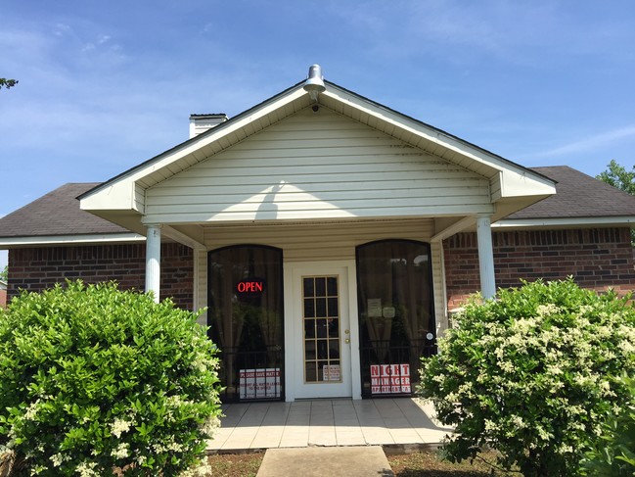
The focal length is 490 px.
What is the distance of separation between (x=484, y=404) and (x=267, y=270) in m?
5.21

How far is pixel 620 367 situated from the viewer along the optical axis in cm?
383

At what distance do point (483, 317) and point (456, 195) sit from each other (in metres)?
2.25

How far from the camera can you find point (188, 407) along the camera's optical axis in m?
3.78

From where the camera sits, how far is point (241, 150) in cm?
621

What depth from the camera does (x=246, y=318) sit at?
8.47 m

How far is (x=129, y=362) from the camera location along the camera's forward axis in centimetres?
373

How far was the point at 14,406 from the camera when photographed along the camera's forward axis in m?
3.71

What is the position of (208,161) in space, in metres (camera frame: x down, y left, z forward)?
(-0.98, 1.38, 6.20)

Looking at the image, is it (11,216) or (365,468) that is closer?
(365,468)

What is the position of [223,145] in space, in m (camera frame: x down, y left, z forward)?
(-1.17, 1.19, 6.17)

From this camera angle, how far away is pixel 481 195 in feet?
20.1

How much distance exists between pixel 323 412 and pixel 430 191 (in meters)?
3.56

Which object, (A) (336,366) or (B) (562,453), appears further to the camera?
(A) (336,366)

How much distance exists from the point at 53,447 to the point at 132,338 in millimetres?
935

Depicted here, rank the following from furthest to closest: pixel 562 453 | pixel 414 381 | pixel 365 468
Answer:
pixel 414 381 > pixel 365 468 > pixel 562 453

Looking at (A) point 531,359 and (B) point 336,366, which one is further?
(B) point 336,366

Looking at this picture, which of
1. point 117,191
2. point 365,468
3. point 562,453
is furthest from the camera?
point 117,191

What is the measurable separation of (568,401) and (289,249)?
5382 mm

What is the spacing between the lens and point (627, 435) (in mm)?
2320

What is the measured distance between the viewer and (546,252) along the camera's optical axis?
851 cm

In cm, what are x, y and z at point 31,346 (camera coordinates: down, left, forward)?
(82, 219, 374)

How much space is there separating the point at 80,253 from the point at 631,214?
939 cm
